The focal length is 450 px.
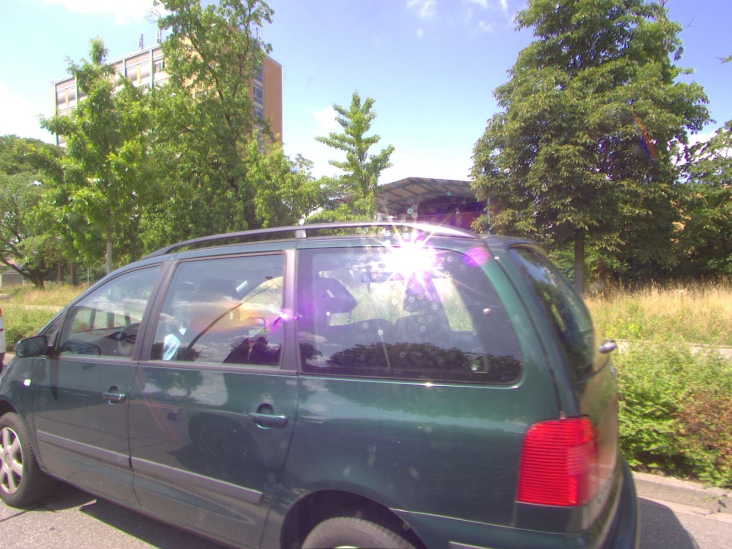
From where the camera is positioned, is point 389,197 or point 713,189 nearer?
point 713,189

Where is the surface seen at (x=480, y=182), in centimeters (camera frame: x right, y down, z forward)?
(365, -282, 1457)

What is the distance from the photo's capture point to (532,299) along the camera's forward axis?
1526 mm

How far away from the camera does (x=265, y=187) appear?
18523mm

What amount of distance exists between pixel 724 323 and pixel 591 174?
5.23 metres

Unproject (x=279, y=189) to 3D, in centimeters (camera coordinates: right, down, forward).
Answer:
(-365, -346, 1890)

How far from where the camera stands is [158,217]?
20854mm

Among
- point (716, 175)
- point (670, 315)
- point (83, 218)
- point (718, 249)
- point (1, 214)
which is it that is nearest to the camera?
point (83, 218)

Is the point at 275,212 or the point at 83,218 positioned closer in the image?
the point at 83,218

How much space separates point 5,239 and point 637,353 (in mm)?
34238

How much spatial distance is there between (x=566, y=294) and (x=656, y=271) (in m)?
19.9

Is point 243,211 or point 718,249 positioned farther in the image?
point 718,249

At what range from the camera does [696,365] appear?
3.92 meters

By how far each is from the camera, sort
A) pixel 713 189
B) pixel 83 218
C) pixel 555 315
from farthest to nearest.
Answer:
pixel 713 189, pixel 83 218, pixel 555 315

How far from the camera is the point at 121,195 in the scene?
815cm

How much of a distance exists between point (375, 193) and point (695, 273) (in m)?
13.8

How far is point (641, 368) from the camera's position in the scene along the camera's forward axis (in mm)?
4159

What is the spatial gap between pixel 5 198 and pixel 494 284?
3817 cm

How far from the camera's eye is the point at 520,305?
4.93 ft

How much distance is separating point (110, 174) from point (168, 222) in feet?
45.0

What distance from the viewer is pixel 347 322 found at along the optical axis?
2165mm

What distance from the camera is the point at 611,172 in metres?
15.3

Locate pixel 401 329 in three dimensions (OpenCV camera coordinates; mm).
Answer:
(208, 314, 2661)
